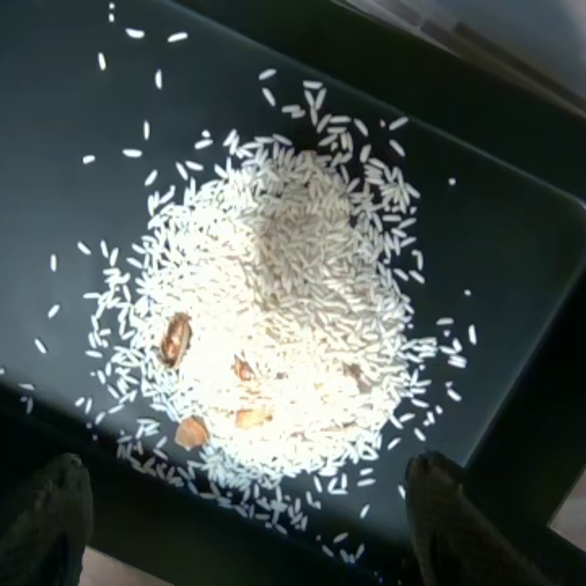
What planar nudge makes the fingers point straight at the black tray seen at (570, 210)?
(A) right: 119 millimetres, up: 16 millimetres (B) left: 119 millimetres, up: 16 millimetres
(A)
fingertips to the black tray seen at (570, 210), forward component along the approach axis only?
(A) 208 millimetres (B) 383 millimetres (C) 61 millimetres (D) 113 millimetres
(D)
